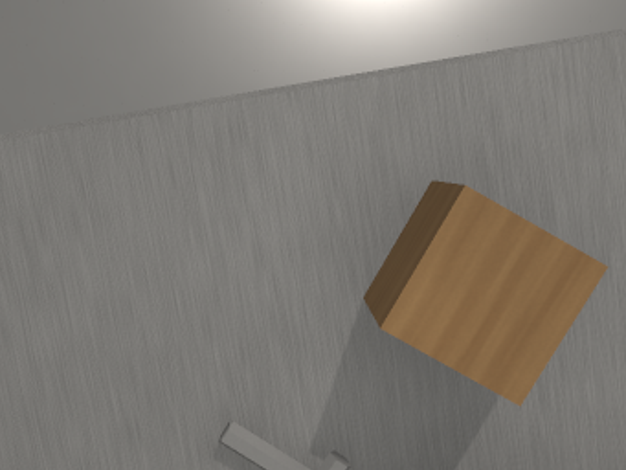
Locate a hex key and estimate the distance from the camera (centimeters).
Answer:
(289,467), 21.1 centimeters

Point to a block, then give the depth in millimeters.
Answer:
(481, 289), 174 millimeters

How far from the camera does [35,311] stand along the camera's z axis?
0.210 meters

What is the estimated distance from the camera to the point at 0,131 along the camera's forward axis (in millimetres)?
1075

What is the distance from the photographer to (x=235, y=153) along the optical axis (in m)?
0.207

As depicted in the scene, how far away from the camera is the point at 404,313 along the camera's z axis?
0.570 ft

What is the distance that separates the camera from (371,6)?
107.9cm

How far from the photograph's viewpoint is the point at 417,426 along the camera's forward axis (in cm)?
21.7
